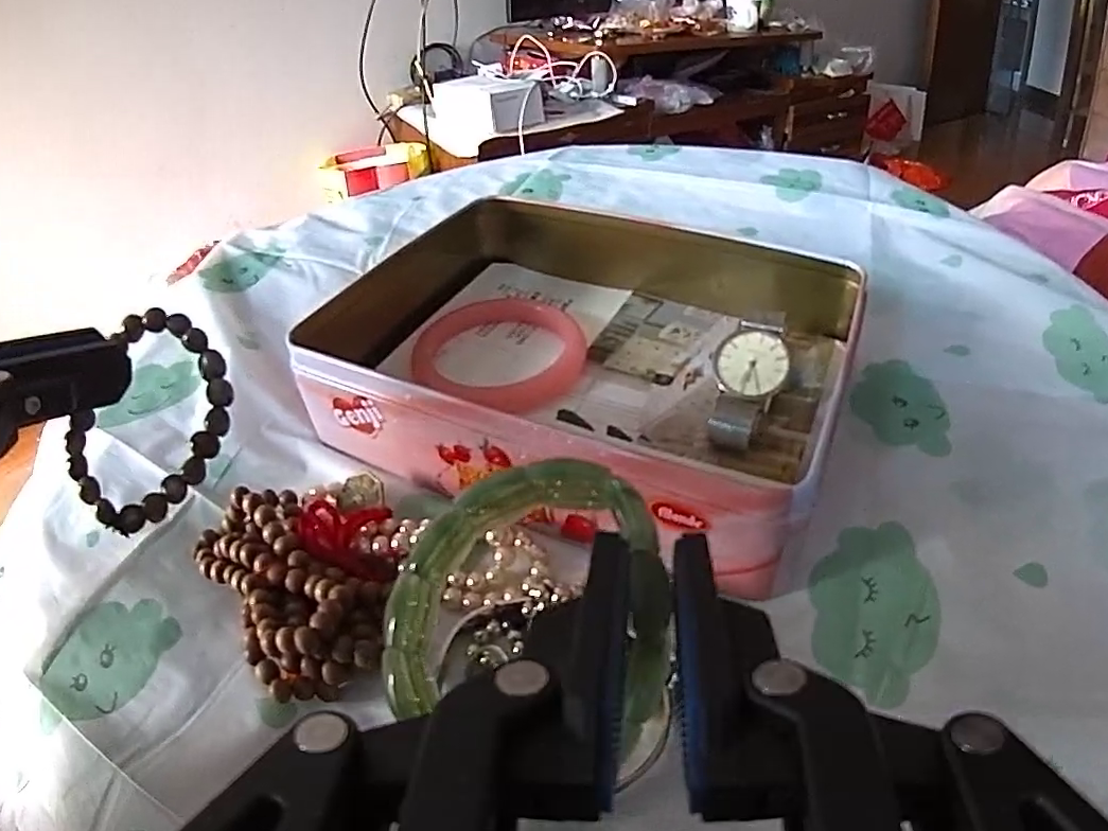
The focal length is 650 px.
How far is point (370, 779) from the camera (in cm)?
6.4
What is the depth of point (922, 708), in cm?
15.3
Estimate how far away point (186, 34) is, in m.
1.000
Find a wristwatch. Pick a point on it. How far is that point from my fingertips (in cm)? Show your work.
Where the fingertips would meet: pixel (647, 565), depth ~ 12.9 cm
Wristwatch: pixel (754, 359), depth ~ 25.2 cm
Forward = object depth - fingertip depth = 25.2 - 12.9 = 12.3 cm
Right of the fingertips ~ 4.3 cm
Down from the fingertips ~ -4.7 cm
Distance = sqrt(forward**2 + right**2 + down**2) = sqrt(12.3**2 + 4.3**2 + (-4.7)**2) = 13.9 cm
